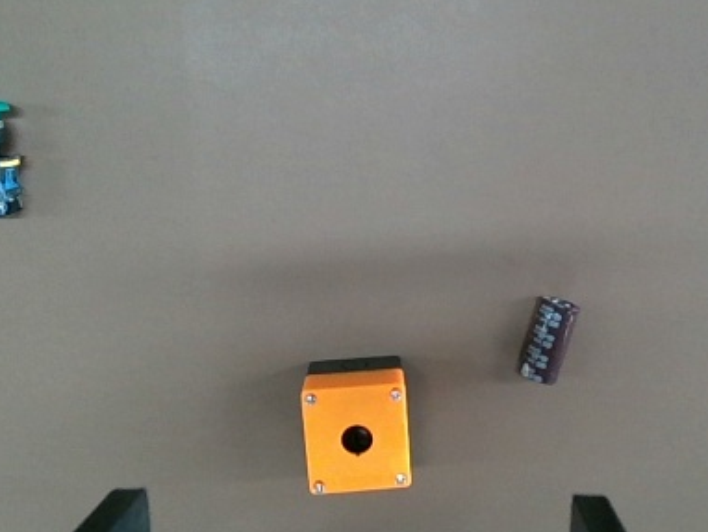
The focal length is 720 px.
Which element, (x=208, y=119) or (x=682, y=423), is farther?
(x=682, y=423)

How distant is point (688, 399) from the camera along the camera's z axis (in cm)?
56.2

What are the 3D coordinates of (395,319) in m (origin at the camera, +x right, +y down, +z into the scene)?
(0.033, 0.041, 0.552)

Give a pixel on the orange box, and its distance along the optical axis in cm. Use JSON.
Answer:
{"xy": [356, 425], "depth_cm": 50.2}

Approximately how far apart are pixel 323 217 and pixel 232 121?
95mm

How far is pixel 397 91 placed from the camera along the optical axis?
0.516m

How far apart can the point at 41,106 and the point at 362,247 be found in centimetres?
24.8

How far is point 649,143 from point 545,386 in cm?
20.4

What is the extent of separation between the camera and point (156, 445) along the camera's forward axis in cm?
57.6

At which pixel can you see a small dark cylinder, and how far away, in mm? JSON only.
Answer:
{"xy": [549, 340], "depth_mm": 527}

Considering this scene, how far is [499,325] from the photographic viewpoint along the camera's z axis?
552 mm

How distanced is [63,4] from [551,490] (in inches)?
20.45

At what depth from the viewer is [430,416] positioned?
568 millimetres

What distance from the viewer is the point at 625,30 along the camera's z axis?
19.82 inches

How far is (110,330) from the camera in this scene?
21.95 inches

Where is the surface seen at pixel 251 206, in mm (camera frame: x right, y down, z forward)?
(-75, -44, 536)

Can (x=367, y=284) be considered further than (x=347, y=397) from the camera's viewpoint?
Yes

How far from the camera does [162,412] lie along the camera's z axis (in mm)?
571
